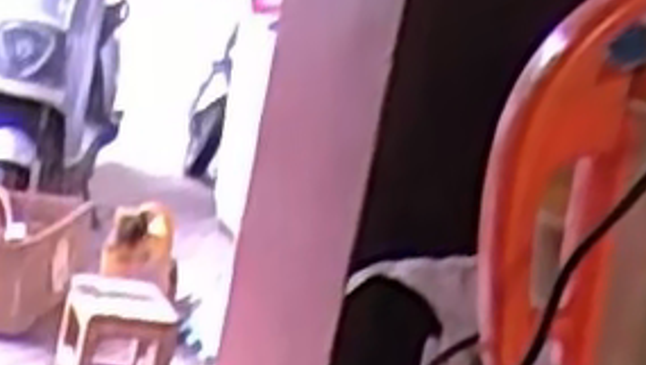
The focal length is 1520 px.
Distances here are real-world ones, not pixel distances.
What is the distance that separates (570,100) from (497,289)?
11.9cm

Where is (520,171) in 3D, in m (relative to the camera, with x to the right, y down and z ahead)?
(0.109, -0.006, 0.843)

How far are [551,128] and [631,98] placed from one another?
0.148 ft

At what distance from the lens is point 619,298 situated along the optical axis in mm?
858

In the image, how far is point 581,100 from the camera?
2.681ft

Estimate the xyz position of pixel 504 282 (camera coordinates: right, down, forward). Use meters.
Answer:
(0.103, 0.057, 0.861)

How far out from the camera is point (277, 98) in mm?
2076

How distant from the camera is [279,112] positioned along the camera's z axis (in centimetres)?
206.6

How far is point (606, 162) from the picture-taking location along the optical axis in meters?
0.830

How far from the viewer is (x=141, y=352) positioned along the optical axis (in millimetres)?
2895

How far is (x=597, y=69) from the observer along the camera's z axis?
2.656ft

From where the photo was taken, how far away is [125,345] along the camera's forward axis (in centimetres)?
292.1

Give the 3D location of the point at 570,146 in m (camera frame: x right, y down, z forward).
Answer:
(0.134, -0.019, 0.829)

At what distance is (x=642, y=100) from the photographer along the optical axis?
80.7 cm
